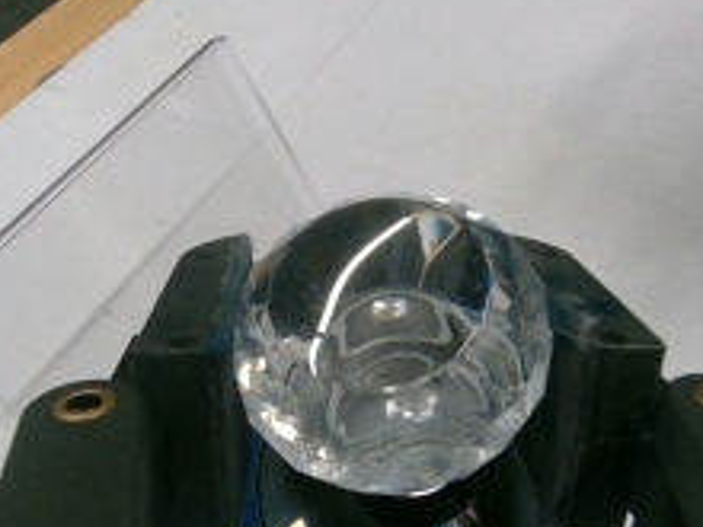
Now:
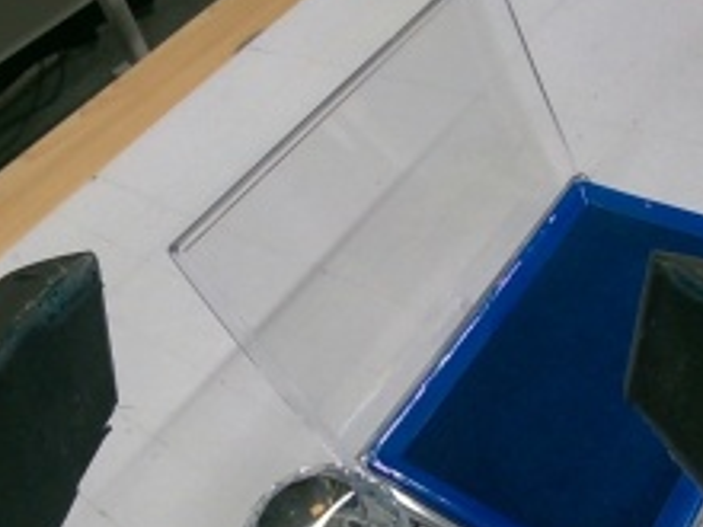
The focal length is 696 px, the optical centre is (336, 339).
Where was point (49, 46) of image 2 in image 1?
out of view
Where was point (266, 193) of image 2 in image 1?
[9, 261]
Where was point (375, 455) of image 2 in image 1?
hidden
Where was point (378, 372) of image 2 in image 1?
hidden
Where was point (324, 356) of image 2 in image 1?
hidden
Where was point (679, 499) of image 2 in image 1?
hidden
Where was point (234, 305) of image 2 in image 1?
out of view
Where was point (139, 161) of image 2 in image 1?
out of view
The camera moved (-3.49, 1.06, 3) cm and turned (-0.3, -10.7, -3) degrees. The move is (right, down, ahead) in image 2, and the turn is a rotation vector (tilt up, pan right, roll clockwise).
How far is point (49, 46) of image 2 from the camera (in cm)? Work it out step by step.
Match in image 1: out of view, so can't triangulate
Estimated depth ≈ 170.4 cm
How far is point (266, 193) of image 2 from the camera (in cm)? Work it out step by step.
Match in image 1: (9, 261)
Lens distortion: small
Corrected for the turn = (9, 261) rotated by (0.3, 10.7, 3) degrees = (160, 250)
Disparity in x = 160 − 266 = -106 px
Pixels from centre = 160 − 336 = -176 px
Depth = (focal length × move right − pixels from centre × move ahead) / disparity = (696 × (-3.49) − (-176) × 3) / (-106) = (-2429.04 − (-528)) / (-106) = -1901.04 / (-106) = 17.9 cm
